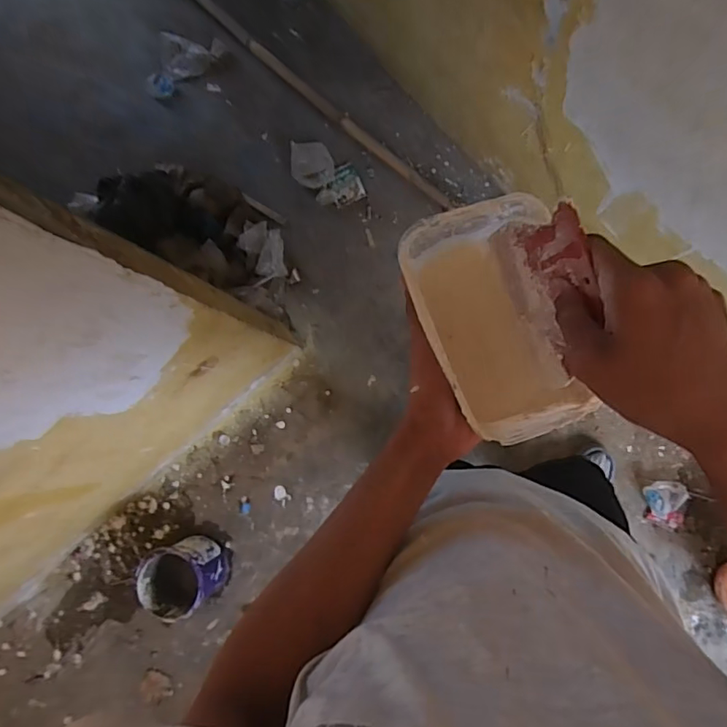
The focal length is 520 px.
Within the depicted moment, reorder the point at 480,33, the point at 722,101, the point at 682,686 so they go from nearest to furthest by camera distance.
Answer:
the point at 682,686 < the point at 722,101 < the point at 480,33

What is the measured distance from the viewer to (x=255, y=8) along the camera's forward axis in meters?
1.54

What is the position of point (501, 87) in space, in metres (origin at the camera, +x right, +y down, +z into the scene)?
(0.284, -0.569, 1.068)

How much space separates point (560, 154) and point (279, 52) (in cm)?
95.3

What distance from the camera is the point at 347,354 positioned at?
1.45m

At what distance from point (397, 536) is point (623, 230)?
90.3 centimetres

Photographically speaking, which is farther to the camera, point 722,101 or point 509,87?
point 509,87

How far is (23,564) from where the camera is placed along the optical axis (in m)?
1.24

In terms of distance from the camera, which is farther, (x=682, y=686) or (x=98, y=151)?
(x=98, y=151)

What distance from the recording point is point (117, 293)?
2.277ft

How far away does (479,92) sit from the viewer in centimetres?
116.1

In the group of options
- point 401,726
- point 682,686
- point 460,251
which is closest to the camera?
point 401,726

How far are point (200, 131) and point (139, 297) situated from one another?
1040mm

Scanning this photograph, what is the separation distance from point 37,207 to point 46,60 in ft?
4.86

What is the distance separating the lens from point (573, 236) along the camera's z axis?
1.032 feet

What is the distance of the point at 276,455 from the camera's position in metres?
1.45

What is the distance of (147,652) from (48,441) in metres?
0.84

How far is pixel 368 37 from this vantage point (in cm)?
143.3

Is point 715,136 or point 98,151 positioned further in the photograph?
point 98,151

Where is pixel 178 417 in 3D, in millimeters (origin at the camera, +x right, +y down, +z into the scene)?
(-429, 124, 1201)

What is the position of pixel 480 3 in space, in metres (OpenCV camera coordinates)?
(0.209, -0.642, 0.923)

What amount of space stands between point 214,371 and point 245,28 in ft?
3.58

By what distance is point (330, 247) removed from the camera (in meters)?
1.49
